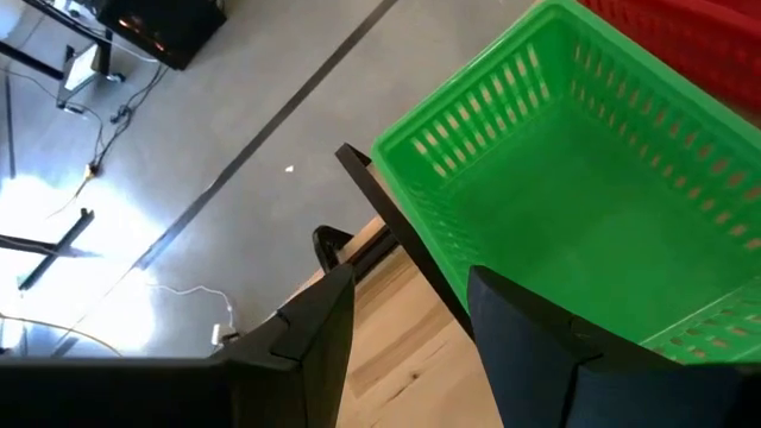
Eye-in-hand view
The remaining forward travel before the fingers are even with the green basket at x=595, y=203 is 8.7 cm.
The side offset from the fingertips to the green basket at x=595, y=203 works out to 9.6 cm right.
